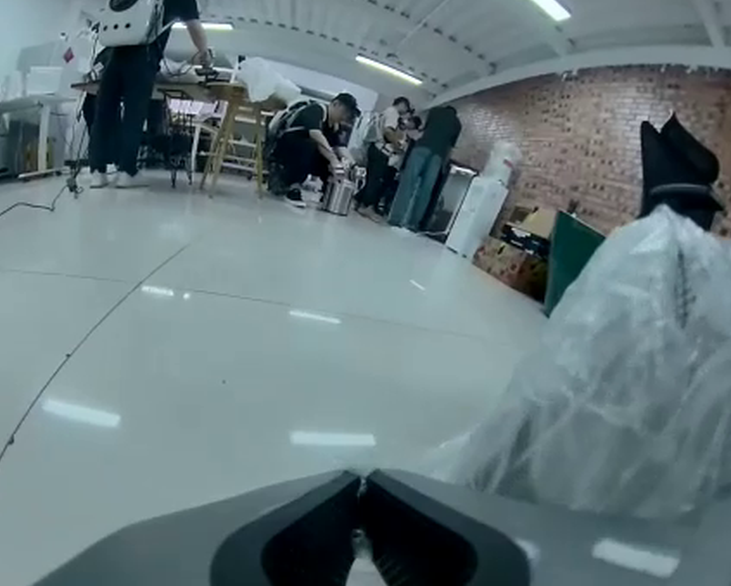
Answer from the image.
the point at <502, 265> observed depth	212.7 cm.
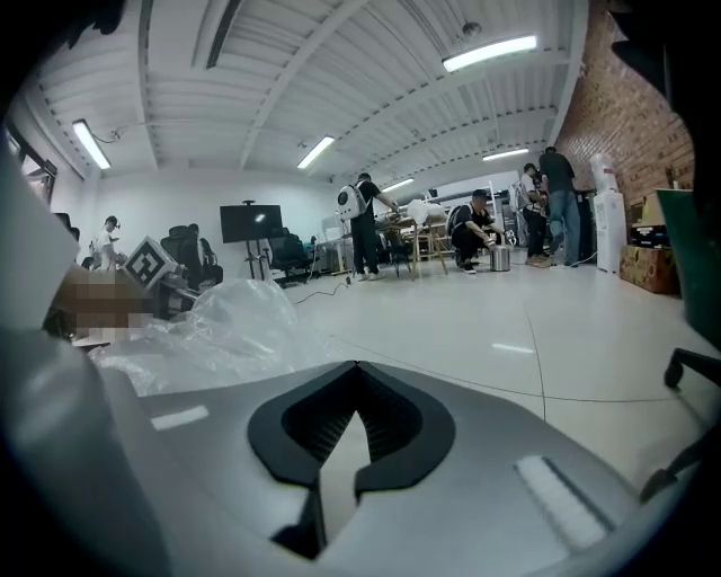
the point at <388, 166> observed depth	422.0 cm.
